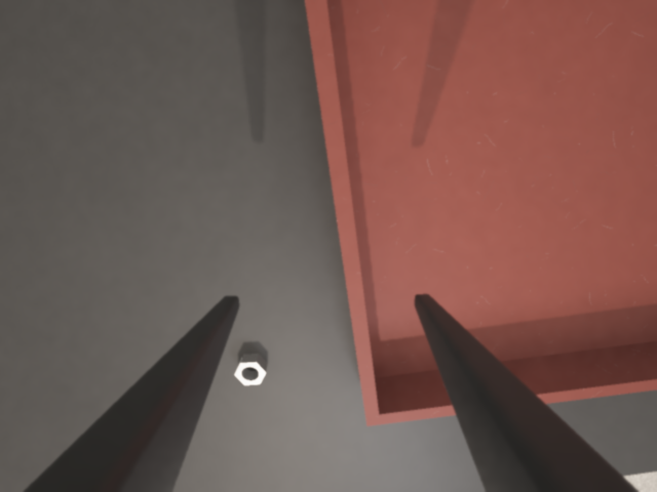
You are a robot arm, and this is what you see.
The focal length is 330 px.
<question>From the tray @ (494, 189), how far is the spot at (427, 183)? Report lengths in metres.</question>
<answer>~0.034m</answer>
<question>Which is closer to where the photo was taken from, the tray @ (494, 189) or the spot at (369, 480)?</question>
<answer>The tray @ (494, 189) is nearer.</answer>
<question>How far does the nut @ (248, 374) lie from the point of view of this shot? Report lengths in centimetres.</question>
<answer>Somewhere near 20.4cm.</answer>
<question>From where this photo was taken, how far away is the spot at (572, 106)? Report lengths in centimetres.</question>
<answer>The spot at (572, 106) sits about 15.4cm away.</answer>
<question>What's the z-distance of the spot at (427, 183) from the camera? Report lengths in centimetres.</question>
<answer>About 16.5cm.</answer>
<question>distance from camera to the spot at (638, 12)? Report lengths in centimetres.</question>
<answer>The camera is 14.1cm from the spot at (638, 12).</answer>
